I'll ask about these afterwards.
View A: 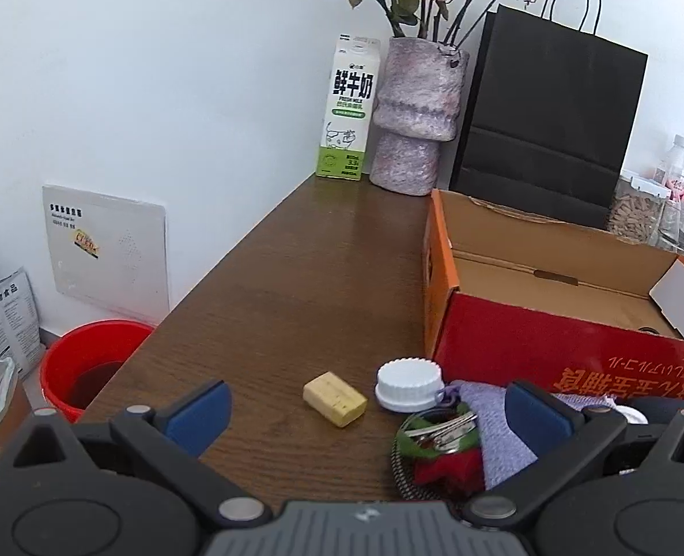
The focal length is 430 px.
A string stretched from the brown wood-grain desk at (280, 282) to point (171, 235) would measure 64.5 centimeters.
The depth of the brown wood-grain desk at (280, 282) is 37.3 centimeters.
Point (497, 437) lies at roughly 16.5 centimeters from the camera.
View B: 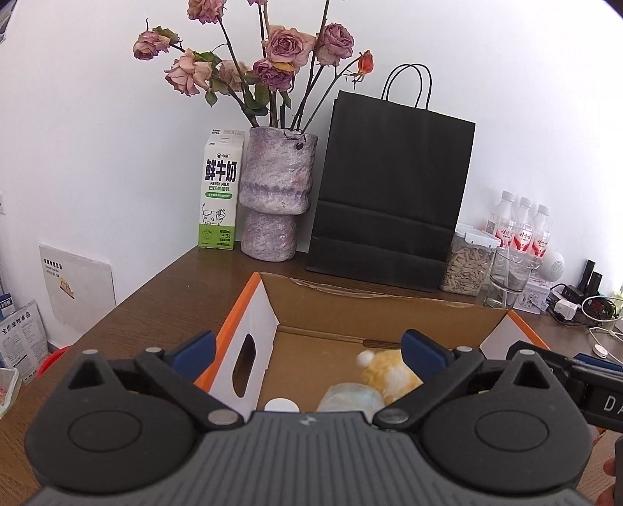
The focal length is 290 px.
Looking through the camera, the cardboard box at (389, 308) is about 32.4 centimeters away.
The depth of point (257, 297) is 28.9 centimeters.
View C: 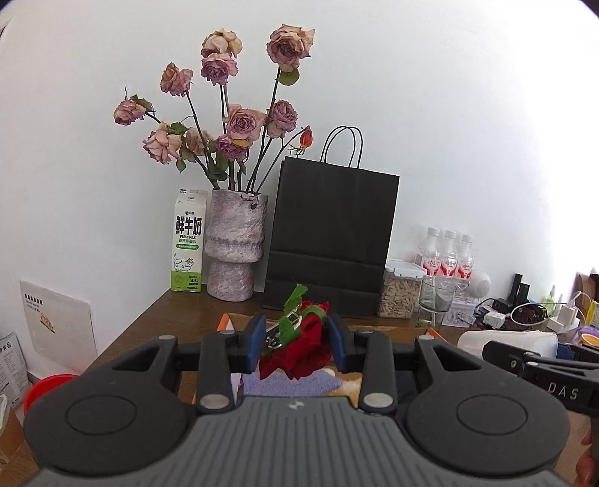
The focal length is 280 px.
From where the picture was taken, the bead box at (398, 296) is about 62.3 centimeters away.
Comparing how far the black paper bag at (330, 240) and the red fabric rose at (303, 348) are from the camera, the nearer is the red fabric rose.
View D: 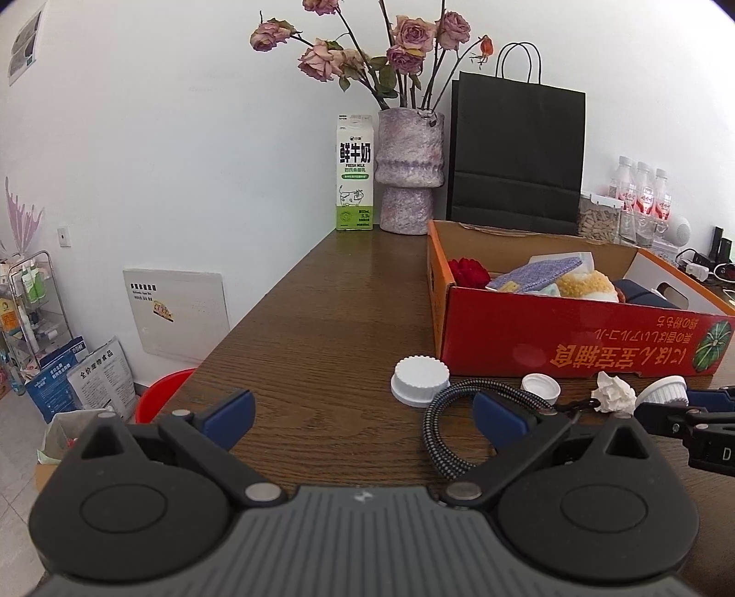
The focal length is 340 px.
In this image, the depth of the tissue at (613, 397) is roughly 19.1 centimeters.
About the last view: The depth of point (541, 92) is 48.7 centimeters.
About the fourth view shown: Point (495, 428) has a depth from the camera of 11.2 centimeters.
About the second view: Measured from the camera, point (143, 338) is 27.8 centimeters away.
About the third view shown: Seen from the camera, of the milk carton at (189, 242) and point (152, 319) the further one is the milk carton at (189, 242).
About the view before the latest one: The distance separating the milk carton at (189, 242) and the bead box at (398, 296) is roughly 49.7 centimeters.
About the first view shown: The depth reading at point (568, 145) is 57.0 centimeters.
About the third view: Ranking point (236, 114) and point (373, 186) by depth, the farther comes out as point (373, 186).
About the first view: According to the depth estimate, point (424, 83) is 57.0 centimeters from the camera.
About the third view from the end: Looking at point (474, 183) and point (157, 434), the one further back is point (474, 183).
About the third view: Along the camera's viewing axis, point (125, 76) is 58.7 centimeters out.
